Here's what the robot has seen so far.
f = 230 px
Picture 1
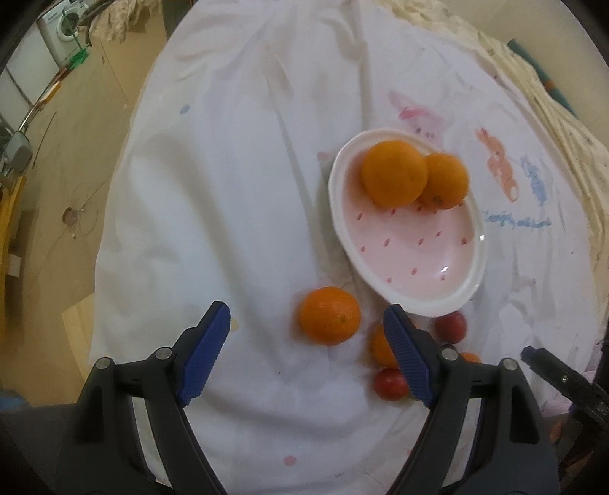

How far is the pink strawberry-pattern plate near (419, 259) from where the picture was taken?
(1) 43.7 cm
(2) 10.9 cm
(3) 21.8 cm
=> 3
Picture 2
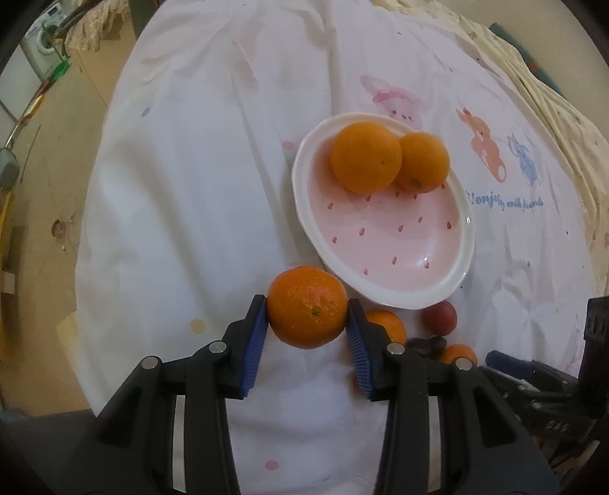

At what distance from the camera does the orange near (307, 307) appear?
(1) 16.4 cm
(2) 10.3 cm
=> 2
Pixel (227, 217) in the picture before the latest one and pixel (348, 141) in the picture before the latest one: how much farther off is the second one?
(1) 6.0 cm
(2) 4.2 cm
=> 1
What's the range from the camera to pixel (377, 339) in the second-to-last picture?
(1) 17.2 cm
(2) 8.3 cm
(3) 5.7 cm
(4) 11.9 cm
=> 1
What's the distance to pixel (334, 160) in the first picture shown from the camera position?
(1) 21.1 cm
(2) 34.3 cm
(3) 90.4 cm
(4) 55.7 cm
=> 1
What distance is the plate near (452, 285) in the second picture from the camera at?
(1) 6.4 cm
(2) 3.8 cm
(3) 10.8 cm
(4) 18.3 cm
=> 4
